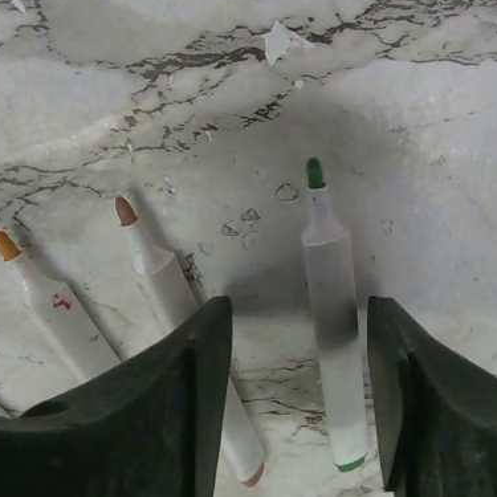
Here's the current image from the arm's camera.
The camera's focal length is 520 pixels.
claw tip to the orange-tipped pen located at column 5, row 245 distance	3.1 inches.
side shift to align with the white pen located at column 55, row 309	Left: 2.6 inches.
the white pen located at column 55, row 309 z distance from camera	5.6 inches.
